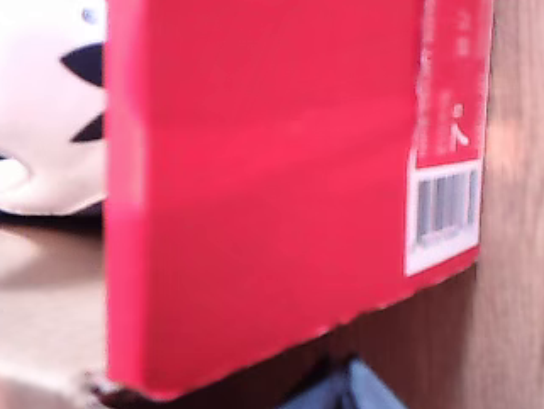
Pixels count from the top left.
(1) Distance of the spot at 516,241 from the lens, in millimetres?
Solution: around 173 millimetres
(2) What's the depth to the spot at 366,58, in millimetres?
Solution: around 117 millimetres
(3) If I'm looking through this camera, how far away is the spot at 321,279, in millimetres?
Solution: around 112 millimetres
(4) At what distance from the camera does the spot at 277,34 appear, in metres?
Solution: around 0.098 metres
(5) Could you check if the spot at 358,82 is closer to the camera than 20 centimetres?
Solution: yes
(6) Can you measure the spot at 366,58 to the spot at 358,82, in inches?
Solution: around 0.2 inches
